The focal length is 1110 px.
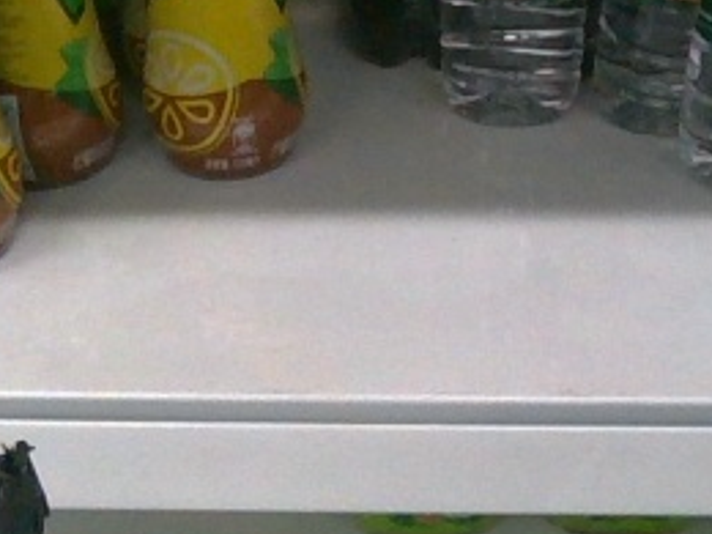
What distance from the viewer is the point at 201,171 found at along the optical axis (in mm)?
452

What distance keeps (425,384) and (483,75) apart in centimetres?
19.4

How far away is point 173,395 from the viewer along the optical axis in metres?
0.338

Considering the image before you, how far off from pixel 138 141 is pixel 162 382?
0.176 meters

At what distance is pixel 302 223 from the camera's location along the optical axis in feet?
1.401

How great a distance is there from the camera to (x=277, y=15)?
432 mm

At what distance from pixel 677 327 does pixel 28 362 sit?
0.211 meters

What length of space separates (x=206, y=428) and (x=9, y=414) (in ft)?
0.207

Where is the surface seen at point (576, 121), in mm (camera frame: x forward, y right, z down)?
(501, 101, -67)

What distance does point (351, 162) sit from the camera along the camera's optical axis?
0.469m

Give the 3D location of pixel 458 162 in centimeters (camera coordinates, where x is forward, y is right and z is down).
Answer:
(46.7, 4.3, -4.5)

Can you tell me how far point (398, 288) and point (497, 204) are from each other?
0.074m

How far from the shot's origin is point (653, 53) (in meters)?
0.465

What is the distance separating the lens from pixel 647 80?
0.474 m

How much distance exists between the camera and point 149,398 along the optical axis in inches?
13.29

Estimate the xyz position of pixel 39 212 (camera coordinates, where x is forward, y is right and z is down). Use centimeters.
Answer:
(43.6, -12.4, -2.2)

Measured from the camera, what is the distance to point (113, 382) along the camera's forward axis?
0.344 meters

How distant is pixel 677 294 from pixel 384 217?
0.115m
